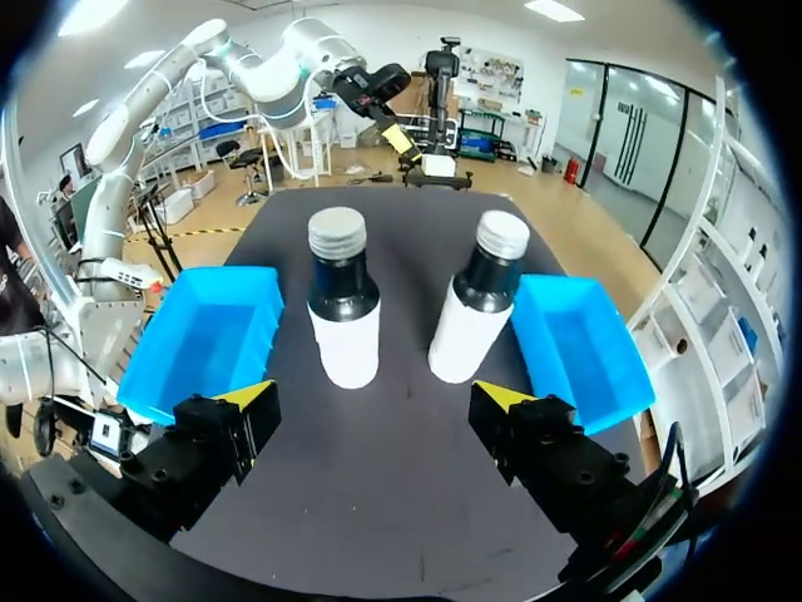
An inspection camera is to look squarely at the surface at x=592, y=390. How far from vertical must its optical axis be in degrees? 2°
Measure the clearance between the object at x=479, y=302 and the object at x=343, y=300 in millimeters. 60 millimeters
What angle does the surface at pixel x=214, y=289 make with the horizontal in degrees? 84°
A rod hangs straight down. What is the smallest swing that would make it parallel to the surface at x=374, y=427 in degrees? 90°
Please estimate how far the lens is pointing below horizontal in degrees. 47°
